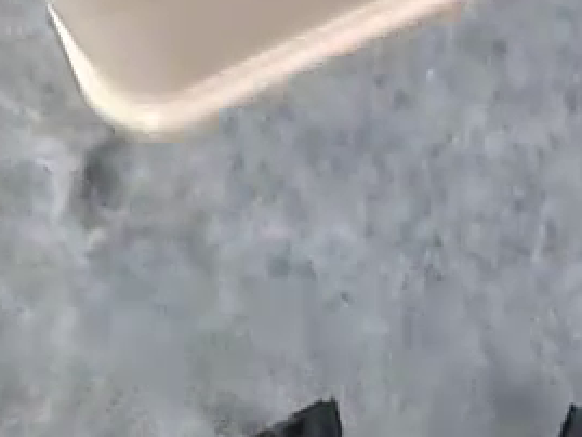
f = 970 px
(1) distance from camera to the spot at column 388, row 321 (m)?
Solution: 0.171 meters.
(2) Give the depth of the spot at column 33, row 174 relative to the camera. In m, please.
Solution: 0.199 meters.
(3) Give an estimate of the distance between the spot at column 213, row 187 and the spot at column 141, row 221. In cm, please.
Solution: 1.5 centimeters.
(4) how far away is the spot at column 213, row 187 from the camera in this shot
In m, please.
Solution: 0.190 meters.
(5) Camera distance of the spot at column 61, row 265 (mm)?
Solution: 188 millimeters.
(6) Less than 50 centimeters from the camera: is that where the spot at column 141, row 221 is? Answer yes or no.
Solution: Yes.
